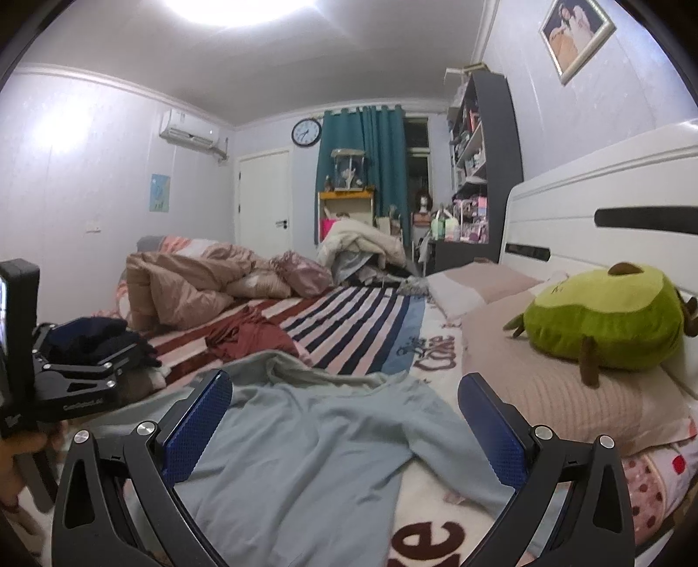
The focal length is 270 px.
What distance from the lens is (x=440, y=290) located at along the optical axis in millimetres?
1148

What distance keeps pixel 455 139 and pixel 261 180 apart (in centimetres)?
257.5

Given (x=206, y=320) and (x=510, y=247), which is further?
(x=510, y=247)

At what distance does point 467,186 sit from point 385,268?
3.561ft

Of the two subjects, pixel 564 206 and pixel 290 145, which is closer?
pixel 564 206

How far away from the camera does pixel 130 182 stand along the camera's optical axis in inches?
73.24

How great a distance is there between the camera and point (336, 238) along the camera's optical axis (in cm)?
199.6

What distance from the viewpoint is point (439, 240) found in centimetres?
154.0

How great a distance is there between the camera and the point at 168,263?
2.650 ft

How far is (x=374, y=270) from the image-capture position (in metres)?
2.12

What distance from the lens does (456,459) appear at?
27.2 cm

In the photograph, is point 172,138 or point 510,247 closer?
point 510,247

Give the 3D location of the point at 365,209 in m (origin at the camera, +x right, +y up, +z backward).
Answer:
(0.256, 1.007, -2.984)

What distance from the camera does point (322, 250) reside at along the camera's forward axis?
2071 millimetres

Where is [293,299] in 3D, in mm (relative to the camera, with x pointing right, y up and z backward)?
(-234, -16, -1252)

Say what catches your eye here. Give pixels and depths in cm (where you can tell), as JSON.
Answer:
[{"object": "bunched tan duvet", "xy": [188, 288], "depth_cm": 85.5}, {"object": "green avocado plush", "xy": [607, 323]}, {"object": "white headboard", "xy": [611, 196]}, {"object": "dark red garment", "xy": [253, 336], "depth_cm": 59.8}]

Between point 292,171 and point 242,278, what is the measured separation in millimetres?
2602

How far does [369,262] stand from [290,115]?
263.0 centimetres
